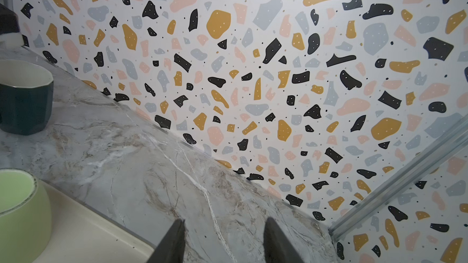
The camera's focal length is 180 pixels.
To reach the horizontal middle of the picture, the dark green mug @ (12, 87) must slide right.
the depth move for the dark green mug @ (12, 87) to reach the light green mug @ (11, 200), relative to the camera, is closer
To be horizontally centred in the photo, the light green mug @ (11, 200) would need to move right.
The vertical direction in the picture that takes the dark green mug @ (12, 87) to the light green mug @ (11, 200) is down.
